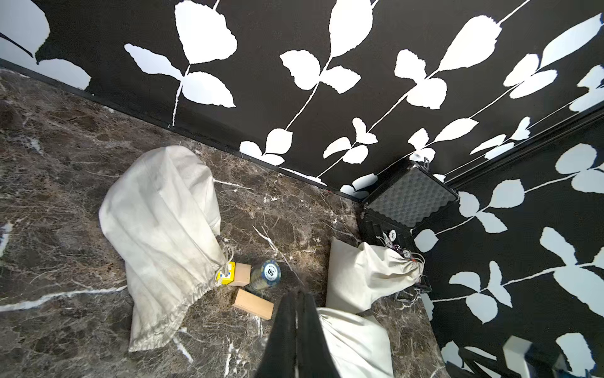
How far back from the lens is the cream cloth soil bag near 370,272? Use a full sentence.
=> The z-distance from the camera to the cream cloth soil bag near 370,272 is 49.9 cm.
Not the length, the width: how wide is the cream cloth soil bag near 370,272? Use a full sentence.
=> In reality, the cream cloth soil bag near 370,272 is 14.3 cm wide.
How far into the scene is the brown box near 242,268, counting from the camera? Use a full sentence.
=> Relative to the camera, the brown box near 242,268 sits at a depth of 37.7 cm.
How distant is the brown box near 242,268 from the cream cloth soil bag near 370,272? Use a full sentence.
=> From the cream cloth soil bag near 370,272 to the brown box near 242,268 it is 30.1 cm.
